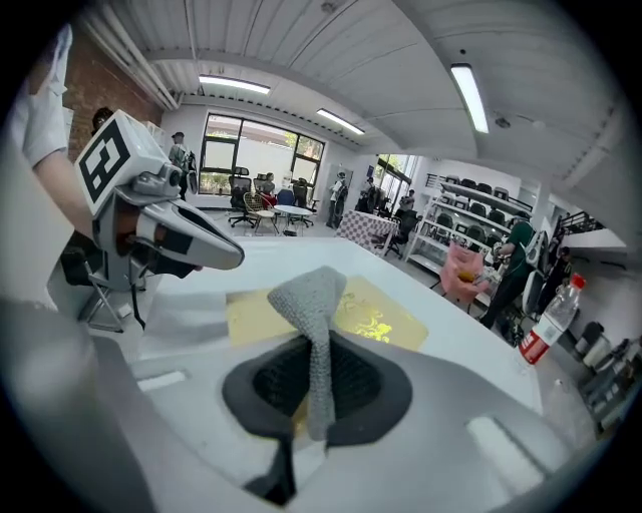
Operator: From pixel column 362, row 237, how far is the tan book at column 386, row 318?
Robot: ~7.6 feet.
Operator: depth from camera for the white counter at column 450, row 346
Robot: ~0.7 feet.
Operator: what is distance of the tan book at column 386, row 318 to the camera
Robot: ~0.6 feet.
